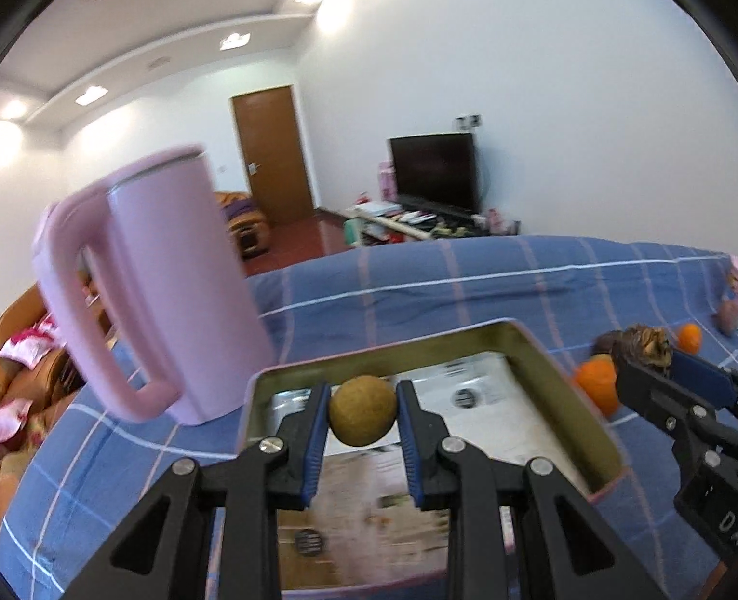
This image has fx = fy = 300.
How far is the spot at pixel (237, 203) from me, looking through this camera in cm?
Approximately 302.4 cm.
Depth-wise, how much farther is the spot at pixel (313, 119) than the spot at pixel (588, 316) in cm?
It's 302.4 cm deeper.
In this picture, how far from the camera is the spot at pixel (326, 115) in cm?
290.2 cm, roughly.
Quick check: how far is the spot at pixel (313, 119) from the spot at pixel (326, 115) in cm?
Somewhere around 49.0 cm.
Check if the spot at pixel (159, 505) is closer to camera than the spot at pixel (264, 355).
Yes
Guess how far the spot at pixel (380, 554) is from the lens. (Unit: cm)
Somewhere near 11.5 cm.
